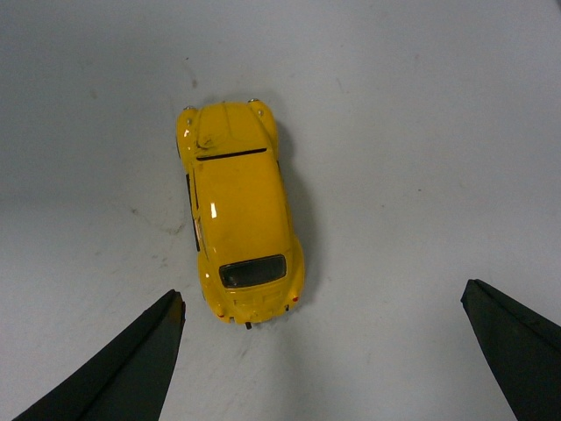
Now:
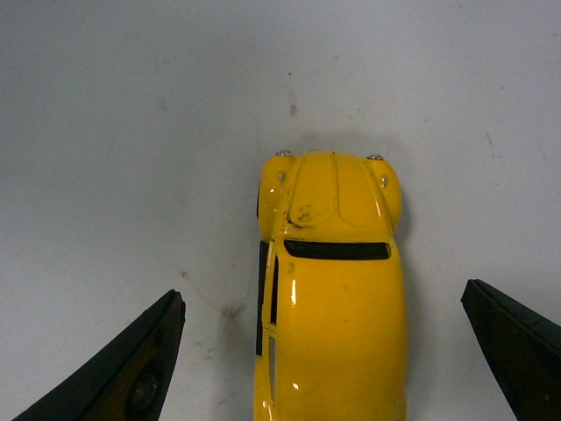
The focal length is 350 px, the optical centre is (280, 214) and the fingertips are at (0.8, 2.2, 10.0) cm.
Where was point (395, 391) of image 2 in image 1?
[284, 230]
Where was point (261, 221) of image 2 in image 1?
[183, 160]
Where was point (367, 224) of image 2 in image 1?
[252, 139]
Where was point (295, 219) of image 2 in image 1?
[202, 144]
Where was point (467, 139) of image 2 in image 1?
[323, 84]
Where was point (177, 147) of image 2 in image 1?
[111, 123]
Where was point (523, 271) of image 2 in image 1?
[376, 165]
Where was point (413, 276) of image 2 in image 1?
[301, 181]
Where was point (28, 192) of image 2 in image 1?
out of view
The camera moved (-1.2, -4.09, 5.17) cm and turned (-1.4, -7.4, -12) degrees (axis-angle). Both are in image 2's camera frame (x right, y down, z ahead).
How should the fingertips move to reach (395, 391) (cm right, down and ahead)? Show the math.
In image 1: (284, 230)
Lens distortion: small
Corrected for the turn = (284, 230) rotated by (1.4, 7.4, 12) degrees = (327, 227)
Shift in y = 227 - 391 = -164 px
Pixels from centre = 227 - 214 = 13 px
Depth = (focal length * move down - pixels from centre * move ahead) / shift = (350 * (-4.09) - 13 * 5.17) / (-164) = (-1431.5 - 67.21) / (-164) = -1498.71 / (-164) = 9.1 cm
Right of the camera = (x - centre x) * depth / focal length = (395 - 280) * 9.1 / 350 = 3.0 cm
Down from the camera = (y - centre y) * depth / focal length = (391 - 214) * 9.1 / 350 = 4.6 cm
From the fingertips = (right, down, depth) - fingertips = (3.0, 4.6, 9.1) - (0.8, 2.2, 10.0) = (2.2, 2.4, -0.9) cm
If I closed now, would that point be between the fingertips? maybe
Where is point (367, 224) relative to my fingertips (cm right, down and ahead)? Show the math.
In image 1: (252, 139)
Lens distortion: small
Corrected for the turn = (252, 139) rotated by (1.4, 7.4, 12) degrees = (314, 131)
Shift in y = 131 - 224 = -93 px
Pixels from centre = 131 - 214 = -83 px
Depth = (focal length * move down - pixels from centre * move ahead) / shift = (350 * (-4.09) - (-83) * 5.17) / (-93) = (-1431.5 - (-429.11)) / (-93) = -1002.39 / (-93) = 10.8 cm
Right of the camera = (x - centre x) * depth / focal length = (367 - 280) * 10.8 / 350 = 2.7 cm
Down from the camera = (y - centre y) * depth / focal length = (224 - 214) * 10.8 / 350 = 0.3 cm
From the fingertips = (right, down, depth) - fingertips = (2.7, 0.3, 10.8) - (0.8, 2.2, 10.0) = (1.9, -1.9, 0.8) cm
If I closed now, would that point be between the fingertips? no
